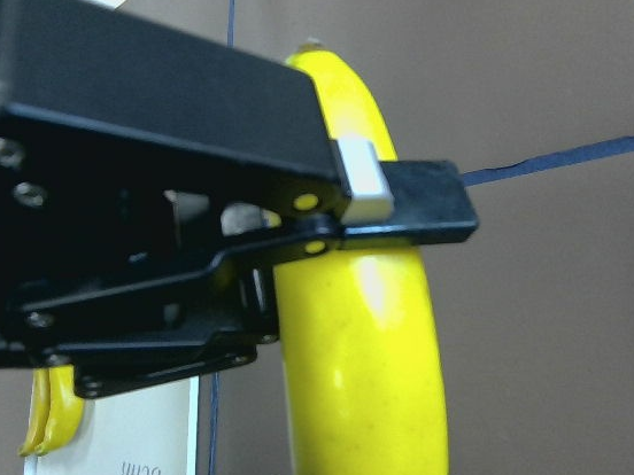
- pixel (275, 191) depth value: 0.11 m
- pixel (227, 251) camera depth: 0.12 m
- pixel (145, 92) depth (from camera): 0.09 m
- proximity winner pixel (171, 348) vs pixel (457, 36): pixel (171, 348)
